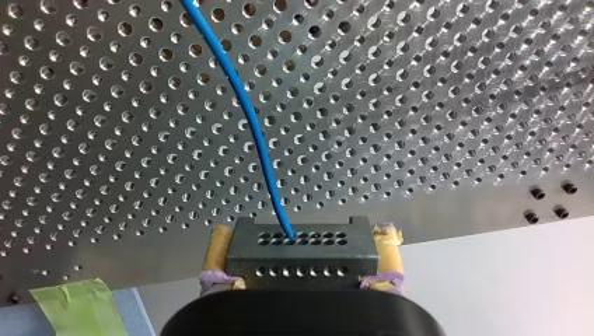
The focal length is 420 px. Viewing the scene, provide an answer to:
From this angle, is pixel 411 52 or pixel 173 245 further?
pixel 173 245

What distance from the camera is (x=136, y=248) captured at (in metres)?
0.380

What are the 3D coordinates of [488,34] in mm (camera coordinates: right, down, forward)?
(132, -102, 296)

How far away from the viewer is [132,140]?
31.6 cm

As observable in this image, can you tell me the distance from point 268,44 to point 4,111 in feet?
0.620

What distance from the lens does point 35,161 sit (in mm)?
318

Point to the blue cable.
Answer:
(254, 119)

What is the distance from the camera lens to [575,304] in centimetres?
52.0

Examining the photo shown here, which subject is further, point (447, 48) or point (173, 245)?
point (173, 245)

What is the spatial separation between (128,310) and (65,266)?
0.084 meters

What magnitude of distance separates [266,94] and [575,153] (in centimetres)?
26.6

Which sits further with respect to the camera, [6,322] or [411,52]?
[6,322]

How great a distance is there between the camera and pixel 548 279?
1.581 feet

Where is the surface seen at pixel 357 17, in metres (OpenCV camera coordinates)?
(0.039, -0.106, 0.276)

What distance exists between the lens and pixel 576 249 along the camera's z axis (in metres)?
0.451

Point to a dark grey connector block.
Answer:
(301,265)

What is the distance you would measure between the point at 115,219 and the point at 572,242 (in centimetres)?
45.1

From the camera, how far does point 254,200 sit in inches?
14.21

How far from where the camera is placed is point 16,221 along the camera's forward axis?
35.0 cm
